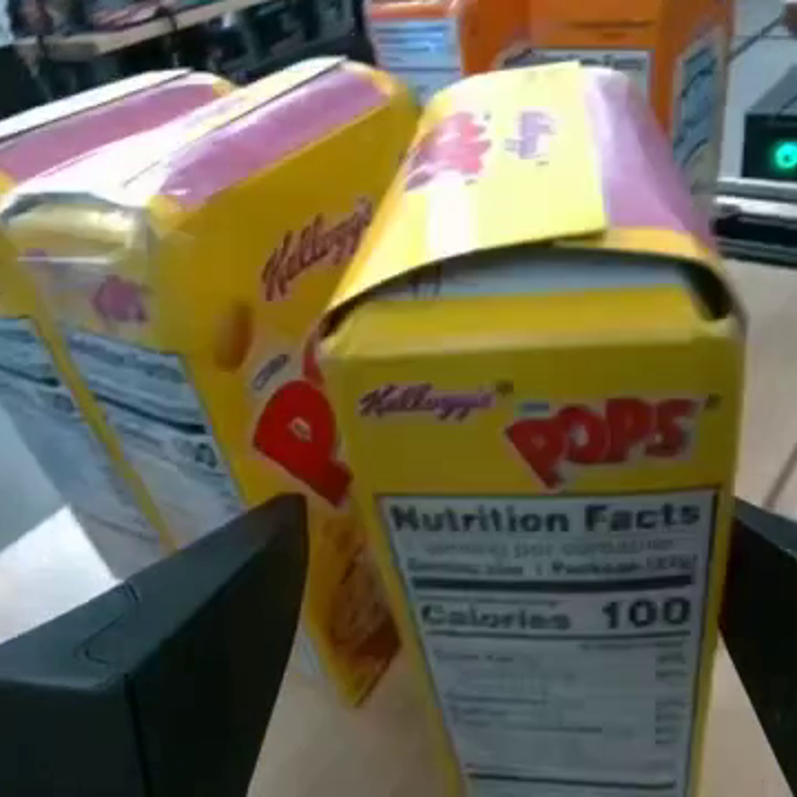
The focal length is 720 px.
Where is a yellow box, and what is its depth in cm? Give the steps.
Pixel: (534, 344)
Edge pixels: (345, 432), (737, 426)
Size in pixels = sqrt((737 - 345)^2 + (432 - 426)^2) = 392 px
Physical size ≈ 3.8 cm
Distance = focal length * physical size / size in pixels = 720 * 3.8 / 392 = 7.0 cm
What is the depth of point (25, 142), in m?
0.134
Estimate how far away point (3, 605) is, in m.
0.214
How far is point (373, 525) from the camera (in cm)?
8.2
